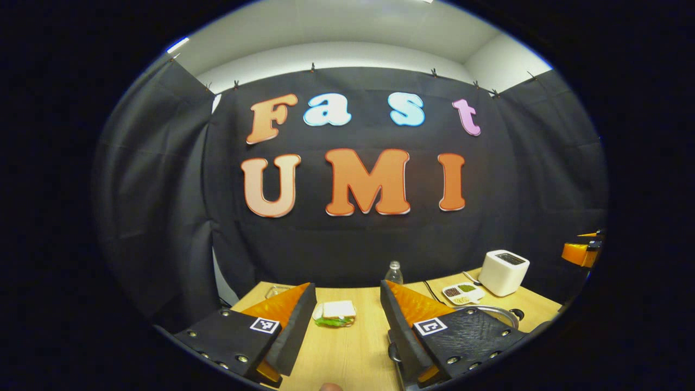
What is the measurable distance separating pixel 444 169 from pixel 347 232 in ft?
1.773

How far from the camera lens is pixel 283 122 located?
0.709m

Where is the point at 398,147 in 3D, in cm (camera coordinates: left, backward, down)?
(-22.3, -69.8, -25.1)

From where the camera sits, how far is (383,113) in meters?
0.692

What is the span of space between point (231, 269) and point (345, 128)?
3.327 feet

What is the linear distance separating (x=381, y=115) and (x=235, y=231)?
3.249ft

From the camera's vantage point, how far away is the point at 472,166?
682 mm

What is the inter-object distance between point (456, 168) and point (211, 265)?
134.6cm

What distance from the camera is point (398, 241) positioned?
715mm

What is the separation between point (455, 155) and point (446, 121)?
8.04 inches

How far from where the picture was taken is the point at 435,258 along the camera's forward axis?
70.9 centimetres

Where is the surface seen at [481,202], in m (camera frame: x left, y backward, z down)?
(-0.690, -0.689, 0.025)

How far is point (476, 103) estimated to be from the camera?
64.8 centimetres

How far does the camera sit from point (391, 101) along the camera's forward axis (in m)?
0.677

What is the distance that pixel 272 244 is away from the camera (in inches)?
29.73

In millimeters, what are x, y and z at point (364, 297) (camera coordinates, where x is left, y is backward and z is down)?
(-71, -598, 459)

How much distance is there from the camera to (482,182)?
26.91 inches

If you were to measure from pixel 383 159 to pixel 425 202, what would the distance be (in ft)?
0.923
